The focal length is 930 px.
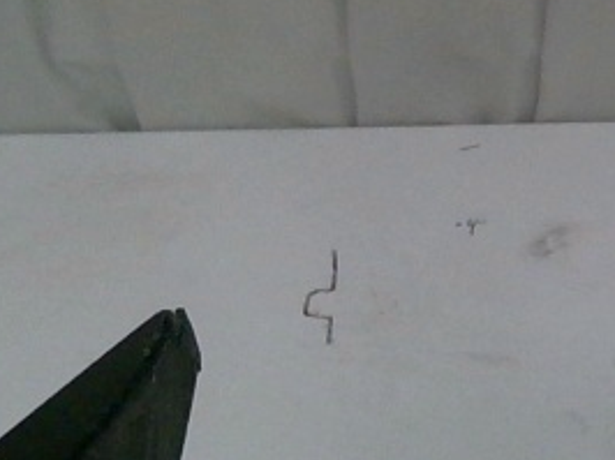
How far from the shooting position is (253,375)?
1.493 feet

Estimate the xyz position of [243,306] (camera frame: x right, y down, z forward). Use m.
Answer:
(-0.031, 0.038, 0.496)

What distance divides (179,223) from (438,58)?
18.5cm

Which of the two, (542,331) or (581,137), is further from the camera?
(581,137)

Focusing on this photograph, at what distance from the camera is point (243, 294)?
503 mm

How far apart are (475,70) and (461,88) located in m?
0.018

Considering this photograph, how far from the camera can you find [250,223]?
552 mm

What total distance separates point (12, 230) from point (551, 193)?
0.315 m

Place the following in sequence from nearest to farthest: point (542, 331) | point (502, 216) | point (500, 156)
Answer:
point (542, 331) → point (502, 216) → point (500, 156)

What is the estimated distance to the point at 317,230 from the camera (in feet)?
1.769

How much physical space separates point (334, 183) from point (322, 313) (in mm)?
116

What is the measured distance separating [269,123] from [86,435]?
549 mm

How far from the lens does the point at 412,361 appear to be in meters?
0.451

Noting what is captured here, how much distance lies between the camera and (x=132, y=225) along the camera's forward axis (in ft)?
1.844

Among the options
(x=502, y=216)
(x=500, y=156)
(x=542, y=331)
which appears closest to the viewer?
(x=542, y=331)

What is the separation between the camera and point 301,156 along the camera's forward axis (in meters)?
0.604

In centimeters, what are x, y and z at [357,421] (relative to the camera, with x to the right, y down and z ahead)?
(2.4, 8.5, 42.6)

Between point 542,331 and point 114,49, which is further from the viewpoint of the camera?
point 114,49

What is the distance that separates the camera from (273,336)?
18.70 inches

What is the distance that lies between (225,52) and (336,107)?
8.1 centimetres

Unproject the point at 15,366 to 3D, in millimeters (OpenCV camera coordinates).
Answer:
(-137, 63, 480)

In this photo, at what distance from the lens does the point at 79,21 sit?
581 mm
